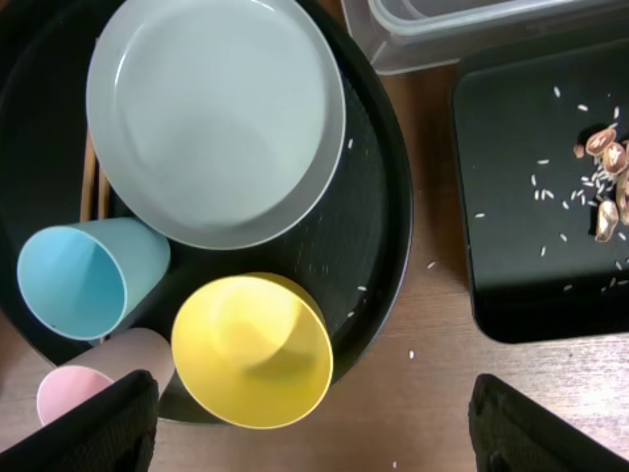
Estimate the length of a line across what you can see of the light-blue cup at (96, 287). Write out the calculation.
Physical size ≈ 7.4 cm
Endpoints: (88, 223), (103, 335)
Apparent size = √((103 - 88)² + (335 - 223)²) = 113 px
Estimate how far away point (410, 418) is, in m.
0.35
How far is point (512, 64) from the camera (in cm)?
27.4
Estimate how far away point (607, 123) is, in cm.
27.2
